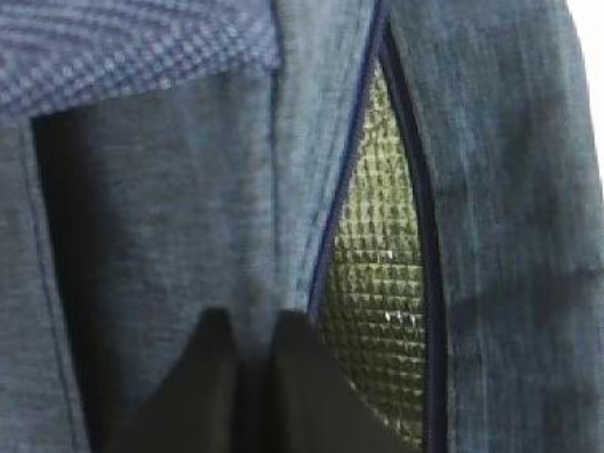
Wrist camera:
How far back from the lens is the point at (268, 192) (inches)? 4.6 inches
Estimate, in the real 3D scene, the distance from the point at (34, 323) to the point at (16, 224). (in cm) 1.7 centimetres
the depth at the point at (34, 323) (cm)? 13.3 centimetres
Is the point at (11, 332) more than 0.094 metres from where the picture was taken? yes
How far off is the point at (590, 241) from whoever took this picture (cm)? 15.6 centimetres
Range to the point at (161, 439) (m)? 0.081 metres
